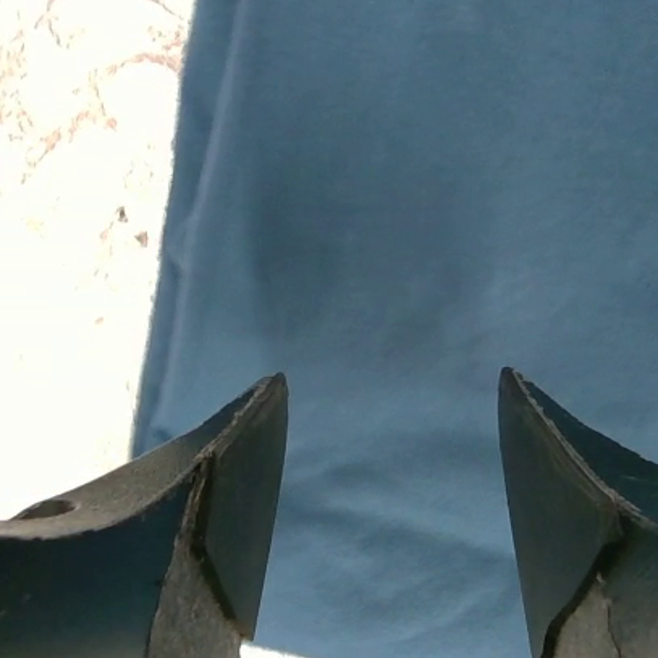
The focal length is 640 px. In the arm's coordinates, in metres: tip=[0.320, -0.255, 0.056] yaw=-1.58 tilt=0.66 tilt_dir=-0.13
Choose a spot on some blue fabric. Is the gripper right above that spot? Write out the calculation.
Blue fabric: pixel (590, 156)
Going straight down, the gripper lands at: (377, 341)
Gap right in the image ≈ 0.062 m
Gap up in the image ≈ 0.055 m
Image right, in the arm's axes = (cos(yaw), sin(yaw)) = (cos(-1.58), sin(-1.58)) = (-0.009, -1.000)
Image up, in the arm's axes = (-sin(yaw), cos(yaw)) = (1.000, -0.009)
Move = gap right × image right + gap up × image up = 0.062 × (-0.009, -1.000) + 0.055 × (1.000, -0.009) = (0.054, -0.062) m
Goal = tip + move = (0.320, -0.255) + (0.054, -0.062) = (0.374, -0.317) m
Length of the move = √(0.054² + (-0.062)²) = 0.082 m
Lined up (within 0.02 m)? 0.082 ≥ 0.02, so no
